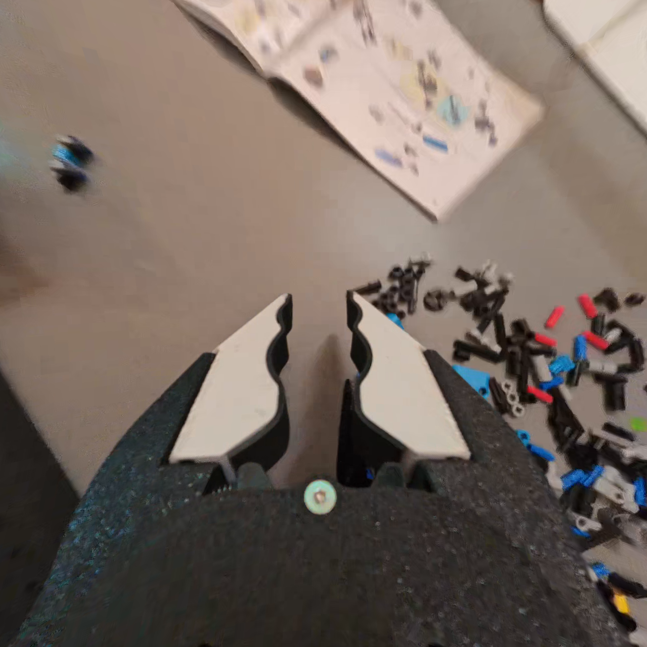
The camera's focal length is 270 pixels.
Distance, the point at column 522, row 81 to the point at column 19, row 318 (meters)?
0.42 meters

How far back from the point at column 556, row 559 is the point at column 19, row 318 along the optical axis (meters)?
0.15 meters

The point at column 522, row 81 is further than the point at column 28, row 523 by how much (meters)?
0.06 meters

